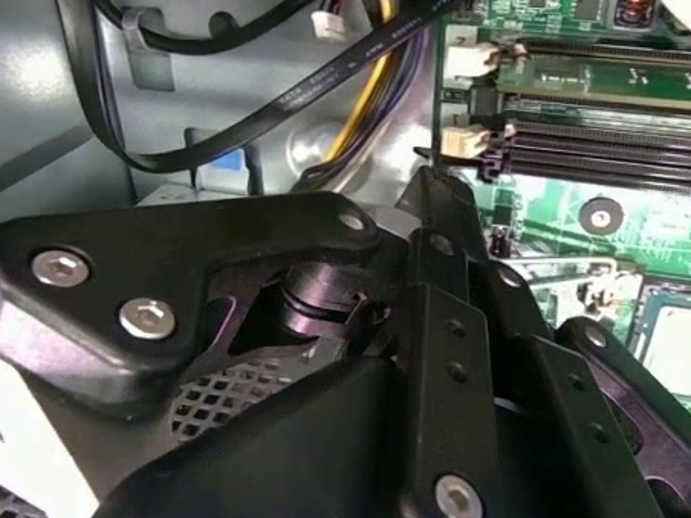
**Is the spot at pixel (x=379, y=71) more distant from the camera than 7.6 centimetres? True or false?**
True.

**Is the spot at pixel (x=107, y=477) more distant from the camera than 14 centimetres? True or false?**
False.

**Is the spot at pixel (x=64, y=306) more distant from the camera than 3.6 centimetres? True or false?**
True.

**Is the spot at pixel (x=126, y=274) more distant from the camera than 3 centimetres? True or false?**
True.

